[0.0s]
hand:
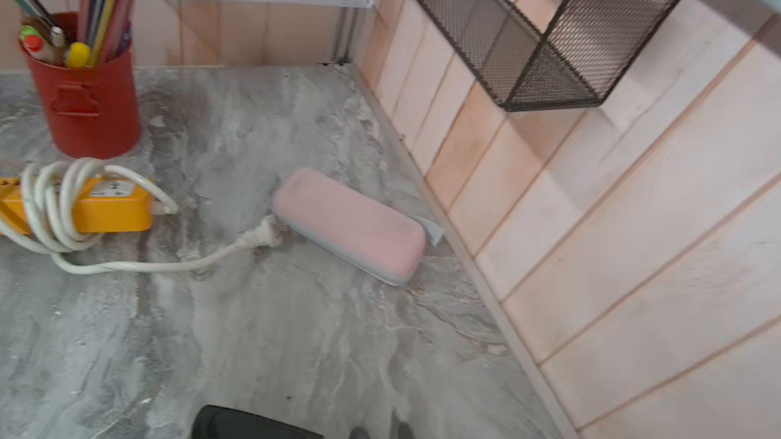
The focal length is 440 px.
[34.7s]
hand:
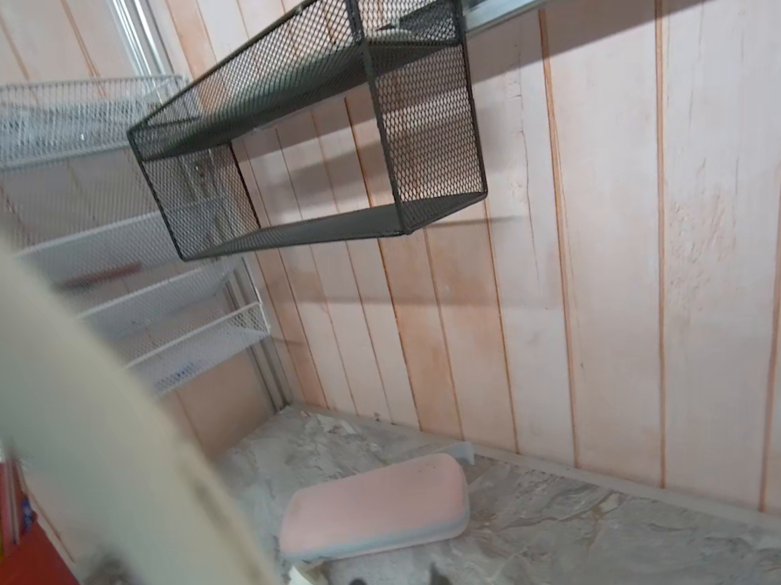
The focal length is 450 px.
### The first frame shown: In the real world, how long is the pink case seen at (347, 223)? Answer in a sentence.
The true length of the pink case seen at (347, 223), not its pixel size, is 173 mm.

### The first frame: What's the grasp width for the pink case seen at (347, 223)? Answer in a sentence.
The real width of the pink case seen at (347, 223) is roughly 72 mm.

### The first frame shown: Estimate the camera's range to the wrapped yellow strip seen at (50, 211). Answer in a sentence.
The distance from the camera to the wrapped yellow strip seen at (50, 211) is 373 mm.

